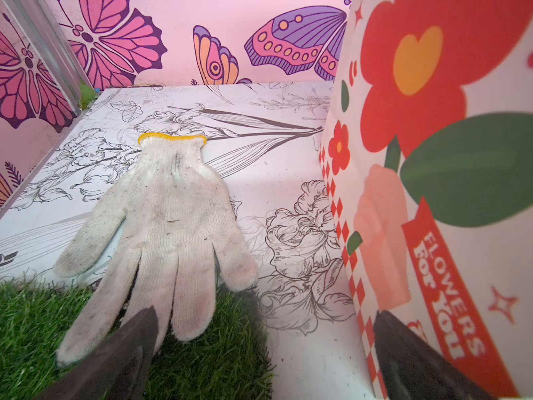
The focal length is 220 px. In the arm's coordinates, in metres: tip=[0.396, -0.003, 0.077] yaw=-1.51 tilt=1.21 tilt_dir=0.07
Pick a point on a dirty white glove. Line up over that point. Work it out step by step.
Dirty white glove: pixel (171, 214)
Going straight down, the gripper lands at: (263, 355)
Gap right in the picture: about -0.081 m
Gap up in the picture: about 0.101 m
Picture right, in the arm's axes = (cos(yaw), sin(yaw)) = (cos(-1.51), sin(-1.51)) = (0.061, -0.998)
Picture up, in the arm's axes = (-sin(yaw), cos(yaw)) = (0.998, 0.061)
Move = gap right * picture right + gap up * picture up = -0.081 * (0.061, -0.998) + 0.101 * (0.998, 0.061) = (0.096, 0.087) m
Goal = tip + move = (0.396, -0.003) + (0.096, 0.087) = (0.492, 0.084) m
Length of the move = sqrt(0.096^2 + 0.087^2) = 0.130 m
Lined up to begin with (within 0.02 m)? 0.130 >= 0.02, so no
